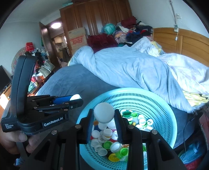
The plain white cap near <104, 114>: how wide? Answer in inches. 1.2 inches
